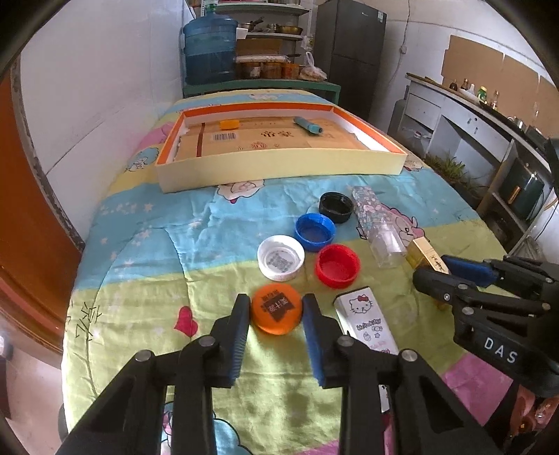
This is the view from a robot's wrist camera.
closest to cam between the spot at pixel 356,146 and the spot at pixel 363,200?
[A] the spot at pixel 356,146
[B] the spot at pixel 363,200
Answer: [B]
Say the depth of the spot at pixel 203,200.
[A] 36.1 cm
[B] 70.3 cm
[C] 136.8 cm
[D] 18.5 cm
Answer: [D]
distance from camera to the spot at pixel 370,214?
[A] 16.5 cm
[B] 4.2 cm
[C] 2.1 cm
[D] 8.3 cm
Answer: [A]
Compute the norm of the vector from the spot at pixel 327,158 to the spot at pixel 234,173.
[A] 40.1 cm
[B] 19.9 cm
[C] 9.8 cm
Answer: [C]
Tell me the distance from the viewpoint to the spot at pixel 348,189.
[A] 21.2 cm
[B] 45.4 cm
Answer: [A]
Depth to the spot at pixel 234,173, please.
[A] 36.5 cm
[B] 20.0 cm
Answer: [B]
the depth at the spot at pixel 327,158?
[A] 9.7 cm
[B] 100.7 cm
[C] 21.1 cm
[D] 46.1 cm
Answer: [C]
